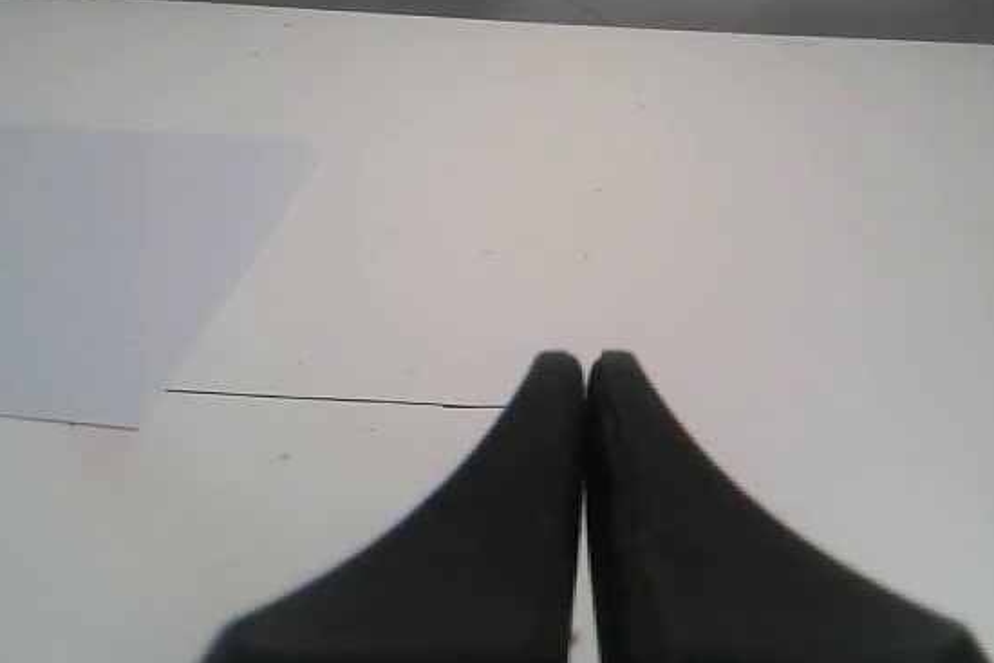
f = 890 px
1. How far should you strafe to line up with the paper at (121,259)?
Left 20.7 centimetres
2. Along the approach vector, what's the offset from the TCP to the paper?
28.6 centimetres
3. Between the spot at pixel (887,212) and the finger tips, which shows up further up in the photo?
The spot at pixel (887,212)
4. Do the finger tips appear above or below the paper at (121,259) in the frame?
Below
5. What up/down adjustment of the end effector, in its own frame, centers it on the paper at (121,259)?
Down 9.3 centimetres
